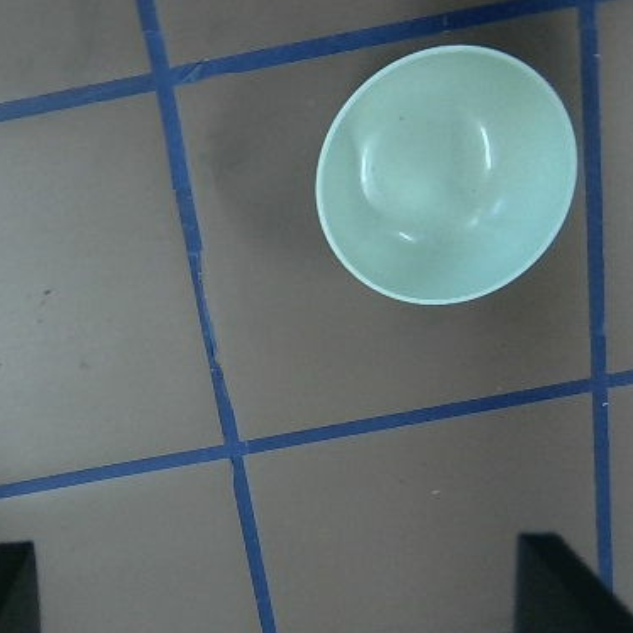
- Operator question: how far should I jog the arm left/right and up/down to center on the mint-green bowl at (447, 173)?
- right 4.8 inches; up 3.2 inches
- Determine if the end effector, advanced 5 inches along its pointing direction, would still be short of the mint-green bowl.
- yes
